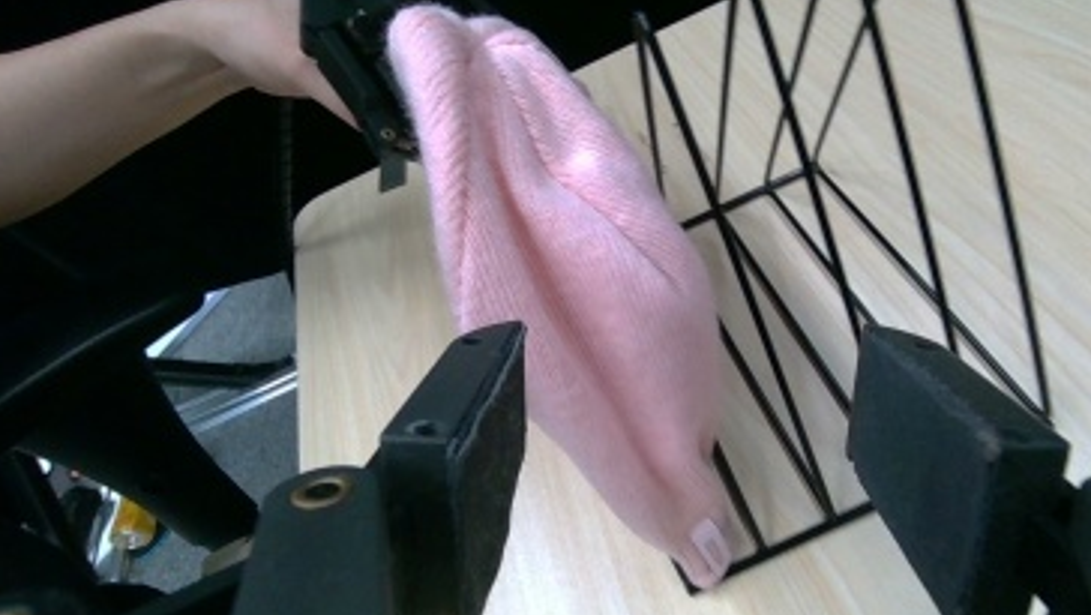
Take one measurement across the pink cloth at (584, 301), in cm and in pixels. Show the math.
Real size: about 19.9 cm
Opposite edges: (410, 7), (723, 536)
Size in the image = sqrt((723 - 410)^2 + (536 - 7)^2) = 615 px
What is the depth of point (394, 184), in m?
0.491
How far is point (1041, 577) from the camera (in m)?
0.069
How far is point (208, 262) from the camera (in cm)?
124.1
